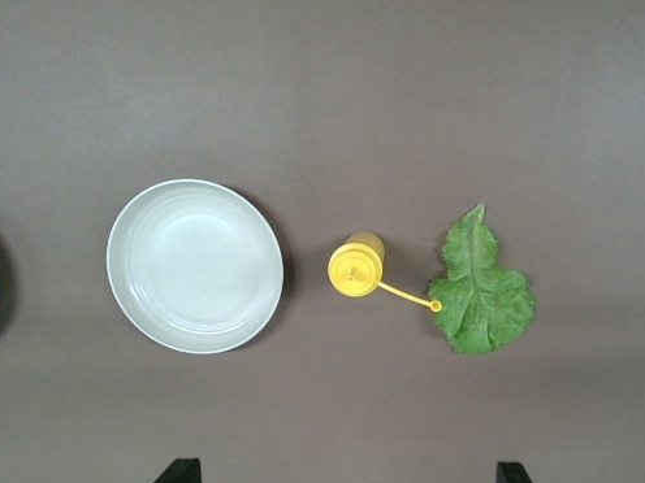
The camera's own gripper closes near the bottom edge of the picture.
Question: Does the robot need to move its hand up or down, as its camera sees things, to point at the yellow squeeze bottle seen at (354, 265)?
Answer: Up

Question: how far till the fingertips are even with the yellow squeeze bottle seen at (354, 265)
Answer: 10.4 in

